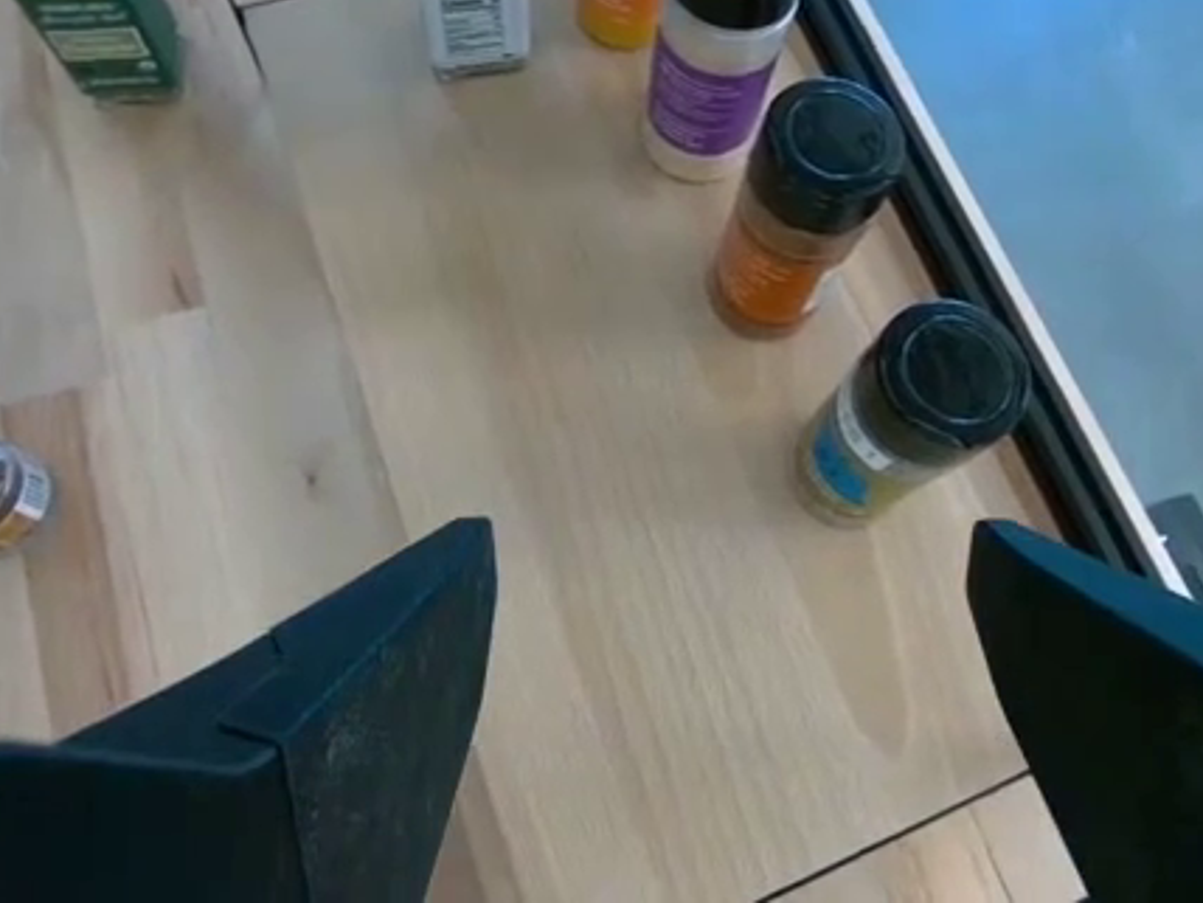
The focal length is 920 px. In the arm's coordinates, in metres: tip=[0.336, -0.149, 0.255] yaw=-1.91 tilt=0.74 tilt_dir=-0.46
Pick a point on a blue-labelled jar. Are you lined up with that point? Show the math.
Blue-labelled jar: pixel (914, 412)
Spot straight below the gripper: (612, 691)
Offset right in the picture ≈ 0.074 m
Offset up in the picture ≈ 0.065 m
Picture right, in the arm's axes = (cos(yaw), sin(yaw)) = (cos(-1.91), sin(-1.91)) = (-0.333, -0.943)
Picture up, in the arm's axes = (-sin(yaw), cos(yaw)) = (0.943, -0.333)
Move = offset right · picture right + offset up · picture up = 0.074 · (-0.333, -0.943) + 0.065 · (0.943, -0.333) = (0.037, -0.091) m
New position = tip + move = (0.336, -0.149) + (0.037, -0.091) = (0.373, -0.240) m
Length of the move = √(0.037² + (-0.091)²) = 0.098 m
Lined up (within 0.02 m)? 0.098 ≥ 0.02, so no
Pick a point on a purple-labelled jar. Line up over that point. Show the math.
Purple-labelled jar: pixel (720, 32)
Spot straight below the gripper: (612, 691)
Offset right in the picture ≈ 0.026 m
Offset up in the picture ≈ 0.203 m
Picture right, in the arm's axes = (cos(yaw), sin(yaw)) = (cos(-1.91), sin(-1.91)) = (-0.333, -0.943)
Picture up, in the arm's axes = (-sin(yaw), cos(yaw)) = (0.943, -0.333)
Move = offset right · picture right + offset up · picture up = 0.026 · (-0.333, -0.943) + 0.203 · (0.943, -0.333) = (0.183, -0.092) m
New position = tip + move = (0.336, -0.149) + (0.183, -0.092) = (0.519, -0.241) m
Length of the move = √(0.183² + (-0.092)²) = 0.205 m
Already lined up (within 0.02 m)? 0.205 ≥ 0.02, so no
